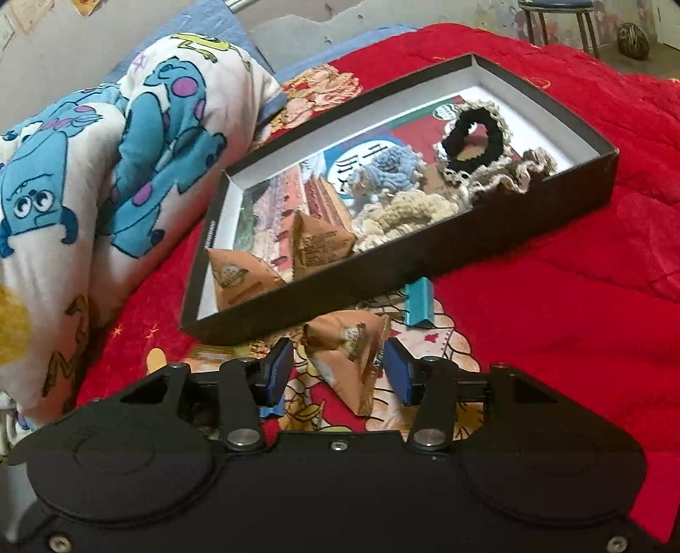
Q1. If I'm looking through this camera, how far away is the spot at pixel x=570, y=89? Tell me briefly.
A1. The spot at pixel x=570, y=89 sits 22.6 centimetres from the camera.

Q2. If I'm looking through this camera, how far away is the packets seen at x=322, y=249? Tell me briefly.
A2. The packets seen at x=322, y=249 sits 20.6 centimetres from the camera.

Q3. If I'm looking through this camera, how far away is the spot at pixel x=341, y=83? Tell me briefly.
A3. The spot at pixel x=341, y=83 sits 47.5 centimetres from the camera.

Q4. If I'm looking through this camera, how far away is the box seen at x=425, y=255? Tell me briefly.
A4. The box seen at x=425, y=255 sits 17.2 centimetres from the camera.

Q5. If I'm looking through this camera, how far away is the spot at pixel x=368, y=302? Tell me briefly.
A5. The spot at pixel x=368, y=302 sits 19.9 centimetres from the camera.

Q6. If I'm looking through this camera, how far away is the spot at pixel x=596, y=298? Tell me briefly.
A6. The spot at pixel x=596, y=298 sits 12.9 centimetres from the camera.

